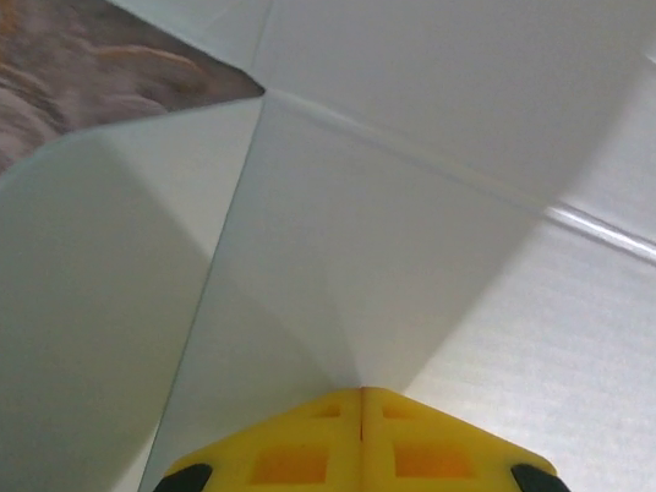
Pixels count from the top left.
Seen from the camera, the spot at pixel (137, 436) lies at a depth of 85 mm.
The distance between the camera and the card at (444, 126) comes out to 92 mm.
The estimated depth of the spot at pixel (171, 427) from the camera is 87 mm.
